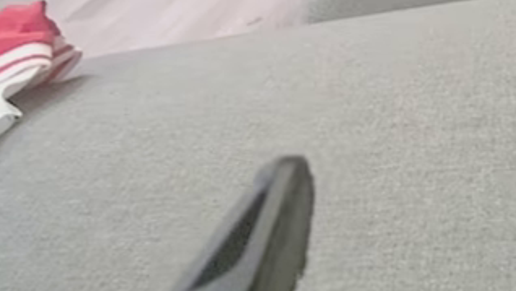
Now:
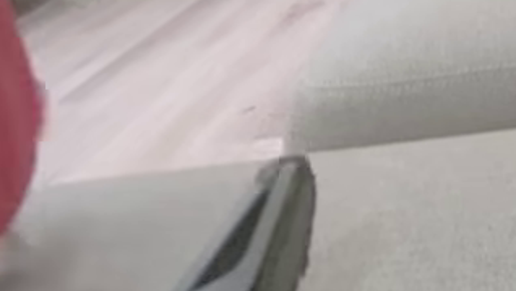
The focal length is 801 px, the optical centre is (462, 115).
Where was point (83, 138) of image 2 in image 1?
[96, 48]
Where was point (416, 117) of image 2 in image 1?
out of view
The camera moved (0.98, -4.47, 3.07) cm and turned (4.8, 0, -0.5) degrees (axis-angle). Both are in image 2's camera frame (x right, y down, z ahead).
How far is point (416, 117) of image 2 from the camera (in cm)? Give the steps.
Same point in image 1: out of view, so can't triangulate
Estimated depth ≈ 66.3 cm
